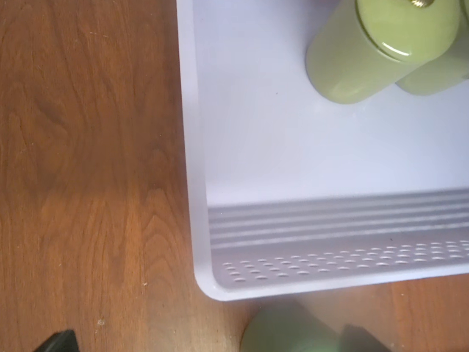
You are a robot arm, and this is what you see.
delta to the canister at [391, 27] (gripper frame) ... right 4.8 in, up 3.3 in, forward 6.1 in
hand lateral shift for the basket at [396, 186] ... right 7.1 in
fingertips to the basket along approach axis ... 7.1 in
